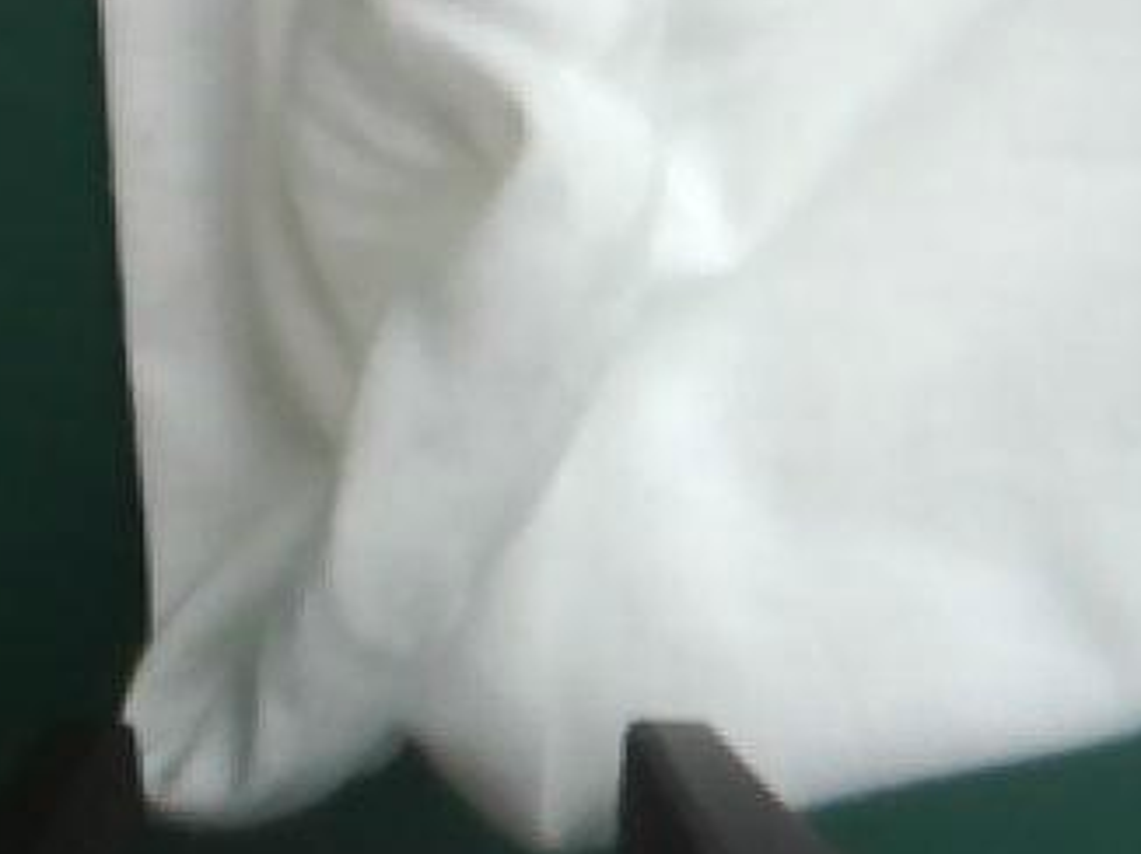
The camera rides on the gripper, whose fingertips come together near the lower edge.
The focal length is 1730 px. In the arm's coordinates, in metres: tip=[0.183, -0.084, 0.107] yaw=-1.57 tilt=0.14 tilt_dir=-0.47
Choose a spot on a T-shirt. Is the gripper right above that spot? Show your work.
T-shirt: at (778, 162)
Going straight down, the gripper lands at: (383, 744)
Gap right in the image: about 0.033 m
Gap up in the image: about 0.044 m
Image right, in the arm's axes = (cos(yaw), sin(yaw)) = (cos(-1.57), sin(-1.57)) = (0.001, -1.000)
Image up, in the arm's axes = (-sin(yaw), cos(yaw)) = (1.000, 0.001)
Move = gap right * image right + gap up * image up = 0.033 * (0.001, -1.000) + 0.044 * (1.000, 0.001) = (0.044, -0.033) m
Target = tip + move = (0.183, -0.084) + (0.044, -0.033) = (0.227, -0.117) m
Length of the move = sqrt(0.044^2 + (-0.033)^2) = 0.055 m
Lined up (within 0.02 m)? 0.055 >= 0.02, so no
